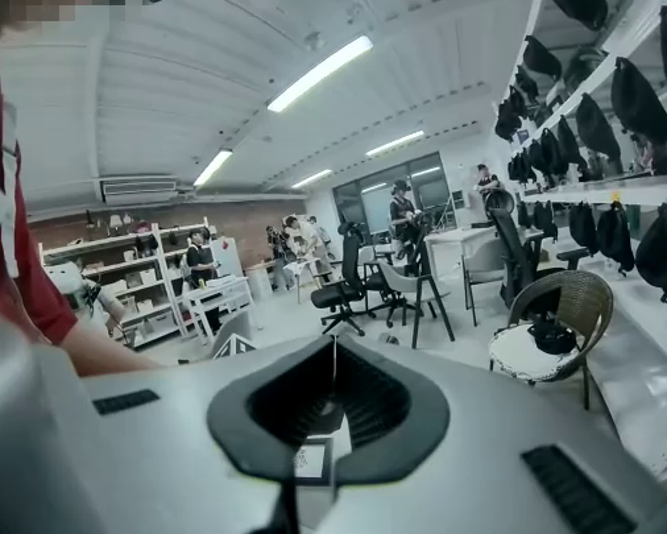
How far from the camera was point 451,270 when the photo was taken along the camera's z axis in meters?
3.081

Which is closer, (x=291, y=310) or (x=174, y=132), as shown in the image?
(x=174, y=132)

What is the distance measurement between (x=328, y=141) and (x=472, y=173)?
3256 millimetres

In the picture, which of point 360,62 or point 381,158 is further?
point 381,158

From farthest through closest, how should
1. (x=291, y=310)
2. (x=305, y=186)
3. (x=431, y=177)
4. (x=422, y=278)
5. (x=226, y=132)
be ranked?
(x=305, y=186), (x=431, y=177), (x=291, y=310), (x=226, y=132), (x=422, y=278)

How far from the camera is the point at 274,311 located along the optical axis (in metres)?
3.456

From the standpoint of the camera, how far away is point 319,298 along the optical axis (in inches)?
83.29

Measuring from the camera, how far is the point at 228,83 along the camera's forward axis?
4.654ft

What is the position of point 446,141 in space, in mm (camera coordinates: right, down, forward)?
(2563, -2763, 3554)

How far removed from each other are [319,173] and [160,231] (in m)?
3.466

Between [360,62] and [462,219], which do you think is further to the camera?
[462,219]

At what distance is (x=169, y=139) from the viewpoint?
192.9 centimetres

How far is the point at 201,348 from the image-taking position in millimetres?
2435

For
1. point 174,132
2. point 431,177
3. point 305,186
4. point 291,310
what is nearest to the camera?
point 174,132

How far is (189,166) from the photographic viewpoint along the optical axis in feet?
9.381

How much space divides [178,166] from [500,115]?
448.9cm

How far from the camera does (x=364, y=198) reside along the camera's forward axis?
4.450 meters

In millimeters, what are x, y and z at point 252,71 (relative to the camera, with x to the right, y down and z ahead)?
(-850, -1937, 1360)

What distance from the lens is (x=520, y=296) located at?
0.848 m

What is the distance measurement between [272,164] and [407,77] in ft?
10.254

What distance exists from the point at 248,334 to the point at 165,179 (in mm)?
3515

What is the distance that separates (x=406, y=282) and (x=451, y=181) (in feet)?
12.241

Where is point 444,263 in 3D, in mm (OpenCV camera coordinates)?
(2136, -36, 3519)
